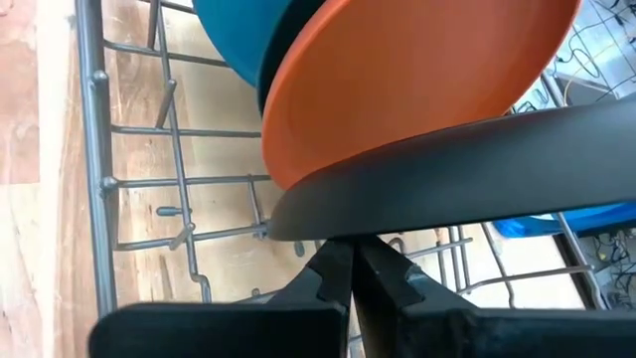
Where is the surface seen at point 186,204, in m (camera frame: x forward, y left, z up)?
(0.222, 0.093, -0.017)

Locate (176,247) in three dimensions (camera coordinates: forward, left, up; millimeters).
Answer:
(209, 94, -44)

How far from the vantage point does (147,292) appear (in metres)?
0.193

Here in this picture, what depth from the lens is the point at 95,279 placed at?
0.597ft

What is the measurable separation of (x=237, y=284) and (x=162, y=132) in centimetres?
12.1

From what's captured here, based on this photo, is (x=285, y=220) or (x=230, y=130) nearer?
(x=285, y=220)

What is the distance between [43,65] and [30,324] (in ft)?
0.531

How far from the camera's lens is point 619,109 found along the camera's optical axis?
0.216 ft

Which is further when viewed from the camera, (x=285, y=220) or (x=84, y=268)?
(x=84, y=268)

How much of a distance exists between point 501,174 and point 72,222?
222mm

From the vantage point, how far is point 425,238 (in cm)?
31.9

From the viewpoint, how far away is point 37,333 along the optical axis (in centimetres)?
16.4

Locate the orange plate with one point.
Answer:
(397, 89)

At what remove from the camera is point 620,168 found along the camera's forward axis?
0.202ft

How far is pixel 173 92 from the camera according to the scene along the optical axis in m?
0.249

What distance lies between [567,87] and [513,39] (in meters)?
3.389

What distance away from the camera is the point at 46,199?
0.612 ft
